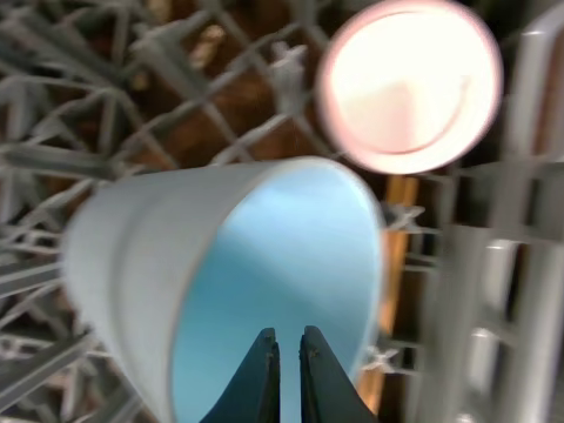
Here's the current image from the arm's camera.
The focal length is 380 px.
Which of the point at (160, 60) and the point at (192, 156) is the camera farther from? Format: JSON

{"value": "point at (192, 156)"}

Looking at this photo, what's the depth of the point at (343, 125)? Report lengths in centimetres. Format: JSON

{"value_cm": 13.1}

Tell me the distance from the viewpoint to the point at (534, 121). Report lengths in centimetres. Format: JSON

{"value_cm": 15.6}

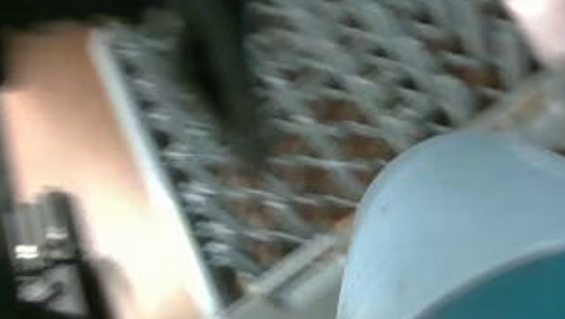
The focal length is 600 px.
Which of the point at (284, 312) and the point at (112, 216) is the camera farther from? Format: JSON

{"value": "point at (112, 216)"}

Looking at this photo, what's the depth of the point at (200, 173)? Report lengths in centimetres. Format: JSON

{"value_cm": 60.4}

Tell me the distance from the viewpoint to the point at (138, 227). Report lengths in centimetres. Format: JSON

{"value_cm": 63.7}

